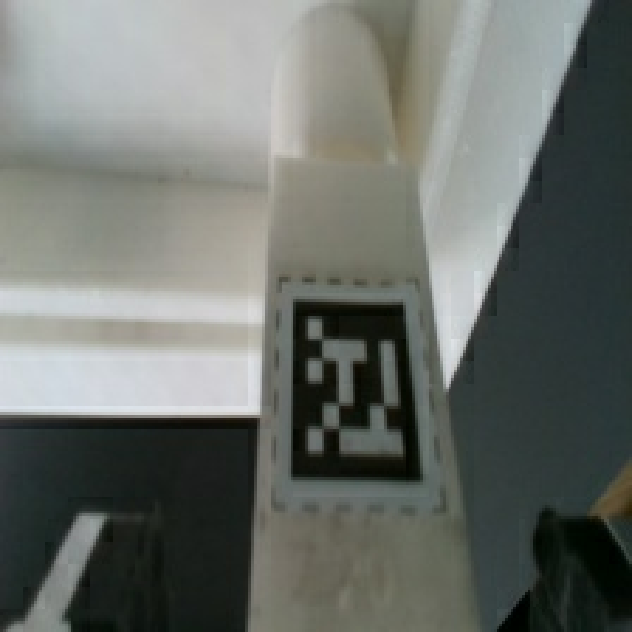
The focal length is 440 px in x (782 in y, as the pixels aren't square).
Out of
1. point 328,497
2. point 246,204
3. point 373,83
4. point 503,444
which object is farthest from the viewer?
point 503,444

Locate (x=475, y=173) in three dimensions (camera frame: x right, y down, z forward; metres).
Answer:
(0.039, -0.019, 0.112)

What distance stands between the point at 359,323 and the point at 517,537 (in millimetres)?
255

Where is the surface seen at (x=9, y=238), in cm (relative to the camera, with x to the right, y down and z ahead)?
(-8.7, -1.1, 12.5)

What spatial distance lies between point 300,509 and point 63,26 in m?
0.10

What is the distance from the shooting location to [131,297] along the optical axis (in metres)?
0.12

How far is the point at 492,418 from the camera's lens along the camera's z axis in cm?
22.2

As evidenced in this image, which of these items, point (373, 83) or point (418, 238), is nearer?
point (418, 238)

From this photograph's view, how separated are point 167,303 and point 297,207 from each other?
5.3cm

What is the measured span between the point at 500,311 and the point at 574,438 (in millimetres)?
89

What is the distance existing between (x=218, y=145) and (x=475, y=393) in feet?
0.45

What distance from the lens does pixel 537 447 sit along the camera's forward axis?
23.9cm

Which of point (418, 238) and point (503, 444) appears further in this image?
point (503, 444)

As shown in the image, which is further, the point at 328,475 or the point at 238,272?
the point at 238,272

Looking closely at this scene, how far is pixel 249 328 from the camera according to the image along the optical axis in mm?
135

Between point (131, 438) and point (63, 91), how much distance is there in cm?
10.7

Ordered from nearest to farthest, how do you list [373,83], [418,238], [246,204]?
[418,238], [373,83], [246,204]

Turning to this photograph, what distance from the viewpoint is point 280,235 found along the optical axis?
0.09m

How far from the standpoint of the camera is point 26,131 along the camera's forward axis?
0.13 meters

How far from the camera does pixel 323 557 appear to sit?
64 mm

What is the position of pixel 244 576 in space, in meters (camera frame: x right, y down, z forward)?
(-0.050, 0.097, 0.289)

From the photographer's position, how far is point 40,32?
11.5cm

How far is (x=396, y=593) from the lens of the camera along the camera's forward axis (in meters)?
0.07
